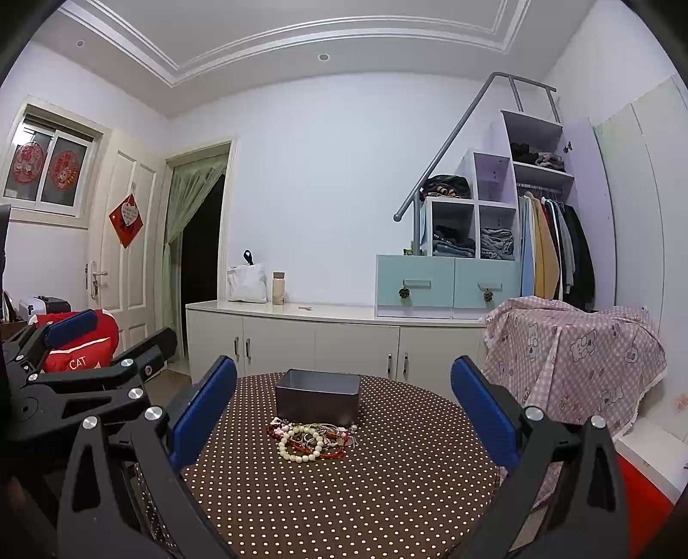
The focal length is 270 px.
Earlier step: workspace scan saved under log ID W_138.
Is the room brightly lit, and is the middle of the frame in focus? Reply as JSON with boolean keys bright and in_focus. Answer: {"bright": true, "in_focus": true}
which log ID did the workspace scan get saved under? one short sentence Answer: The workspace scan was saved under log ID W_138.
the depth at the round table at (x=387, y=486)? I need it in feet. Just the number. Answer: 0.8
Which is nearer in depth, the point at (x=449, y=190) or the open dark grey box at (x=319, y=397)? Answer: open dark grey box at (x=319, y=397)
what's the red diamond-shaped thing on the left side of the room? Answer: It's a red decoration hanging on the white door.
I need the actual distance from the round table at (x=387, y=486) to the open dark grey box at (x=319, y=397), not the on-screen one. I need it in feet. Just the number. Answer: 0.6
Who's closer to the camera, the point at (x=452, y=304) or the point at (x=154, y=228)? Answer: point at (x=452, y=304)
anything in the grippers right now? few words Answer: nothing, both are empty
